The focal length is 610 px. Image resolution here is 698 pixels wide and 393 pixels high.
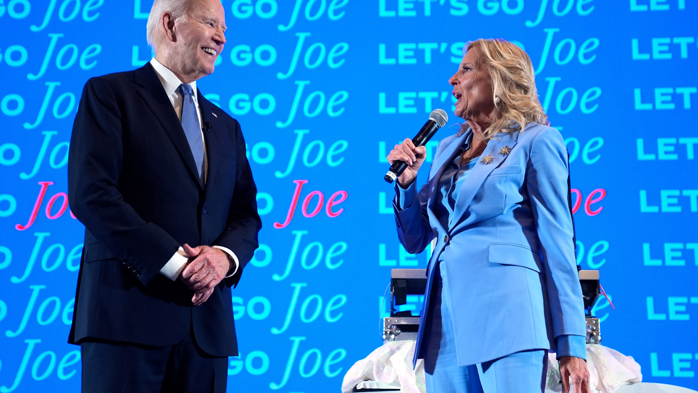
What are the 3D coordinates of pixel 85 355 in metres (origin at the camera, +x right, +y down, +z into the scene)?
(-0.64, 0.38, 1.47)

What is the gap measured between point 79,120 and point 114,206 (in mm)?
286

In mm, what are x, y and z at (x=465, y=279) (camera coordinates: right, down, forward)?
(285, 203, 1493)

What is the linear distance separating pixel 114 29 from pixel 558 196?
3221mm

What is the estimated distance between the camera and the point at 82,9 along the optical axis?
12.5 ft

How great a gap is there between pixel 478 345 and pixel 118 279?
88 centimetres

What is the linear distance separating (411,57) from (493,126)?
222 cm

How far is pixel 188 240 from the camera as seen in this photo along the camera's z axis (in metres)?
1.59

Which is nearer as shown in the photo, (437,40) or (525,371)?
(525,371)

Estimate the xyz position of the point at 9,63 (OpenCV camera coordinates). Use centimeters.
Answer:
(-209, -82, 375)

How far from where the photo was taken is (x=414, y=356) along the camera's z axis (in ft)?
5.14

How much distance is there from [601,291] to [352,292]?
156cm

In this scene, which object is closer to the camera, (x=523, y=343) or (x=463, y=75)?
(x=523, y=343)

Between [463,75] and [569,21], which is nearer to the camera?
[463,75]

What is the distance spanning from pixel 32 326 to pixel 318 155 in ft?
6.34

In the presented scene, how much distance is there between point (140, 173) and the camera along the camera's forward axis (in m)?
1.57

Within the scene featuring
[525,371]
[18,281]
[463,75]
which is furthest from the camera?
[18,281]

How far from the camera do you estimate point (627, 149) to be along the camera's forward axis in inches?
144

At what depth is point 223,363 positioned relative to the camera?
161cm

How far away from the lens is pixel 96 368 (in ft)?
4.71

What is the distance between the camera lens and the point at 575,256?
4.85 feet

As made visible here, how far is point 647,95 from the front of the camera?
3.68m

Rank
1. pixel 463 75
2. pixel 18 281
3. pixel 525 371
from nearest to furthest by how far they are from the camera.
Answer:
pixel 525 371, pixel 463 75, pixel 18 281
